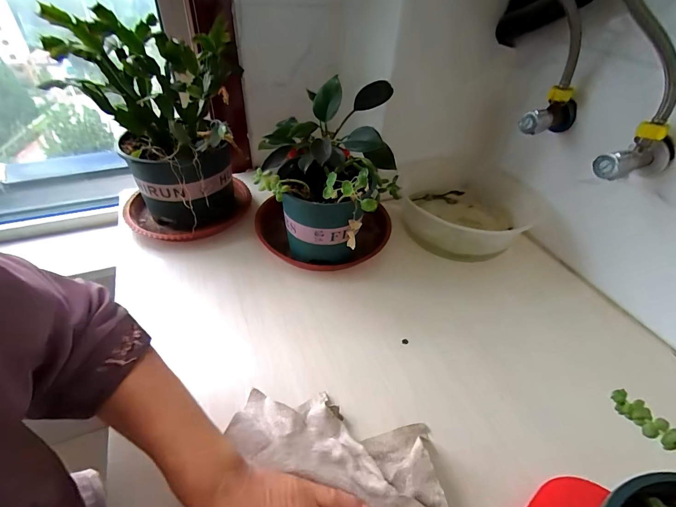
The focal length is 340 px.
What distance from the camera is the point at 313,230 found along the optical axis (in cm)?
46.8

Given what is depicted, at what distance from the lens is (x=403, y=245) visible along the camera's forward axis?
57.4cm

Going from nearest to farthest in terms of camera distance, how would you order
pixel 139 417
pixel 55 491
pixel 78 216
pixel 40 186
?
pixel 55 491
pixel 139 417
pixel 78 216
pixel 40 186

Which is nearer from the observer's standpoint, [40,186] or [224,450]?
[224,450]

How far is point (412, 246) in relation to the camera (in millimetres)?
574

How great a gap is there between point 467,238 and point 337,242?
198 mm

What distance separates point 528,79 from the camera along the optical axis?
1.805 ft

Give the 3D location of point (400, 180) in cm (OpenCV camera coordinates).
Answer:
(12.2, -14.1, 66.4)

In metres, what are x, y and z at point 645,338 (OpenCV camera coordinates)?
(0.436, 0.121, 0.487)

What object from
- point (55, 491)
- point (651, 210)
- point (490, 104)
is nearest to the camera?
point (55, 491)

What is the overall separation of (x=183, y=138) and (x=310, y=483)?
45.6cm

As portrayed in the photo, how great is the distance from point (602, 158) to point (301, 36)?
565 mm

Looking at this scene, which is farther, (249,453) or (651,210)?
(651,210)

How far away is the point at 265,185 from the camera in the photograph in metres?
0.442

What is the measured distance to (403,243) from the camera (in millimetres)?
575

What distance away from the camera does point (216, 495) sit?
271mm

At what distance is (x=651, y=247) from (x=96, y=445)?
75.3 cm

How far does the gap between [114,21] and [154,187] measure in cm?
21.1

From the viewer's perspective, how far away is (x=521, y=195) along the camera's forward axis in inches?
23.31

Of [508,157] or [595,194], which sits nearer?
[595,194]

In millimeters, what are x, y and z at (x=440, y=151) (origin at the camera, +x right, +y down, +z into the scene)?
(195, -193, 650)

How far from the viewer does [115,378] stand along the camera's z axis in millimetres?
284

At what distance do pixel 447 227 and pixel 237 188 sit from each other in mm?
403
